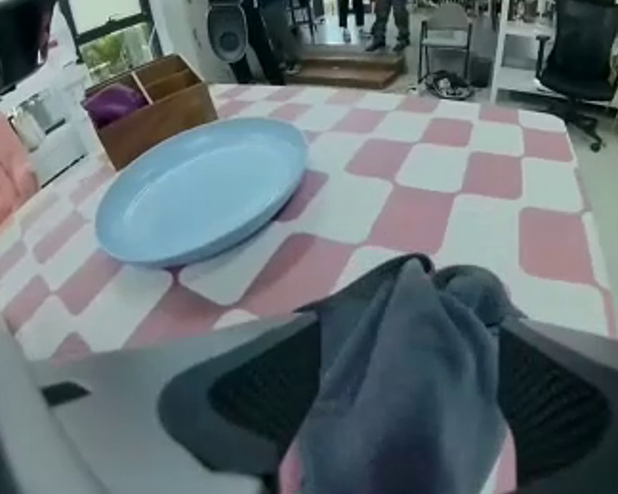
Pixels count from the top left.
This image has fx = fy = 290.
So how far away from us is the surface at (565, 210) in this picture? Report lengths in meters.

0.202 meters

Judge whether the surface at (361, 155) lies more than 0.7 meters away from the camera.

no

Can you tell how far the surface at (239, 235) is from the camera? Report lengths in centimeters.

26.5 centimeters

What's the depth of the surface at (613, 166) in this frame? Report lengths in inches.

43.7 inches

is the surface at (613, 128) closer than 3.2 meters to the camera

yes

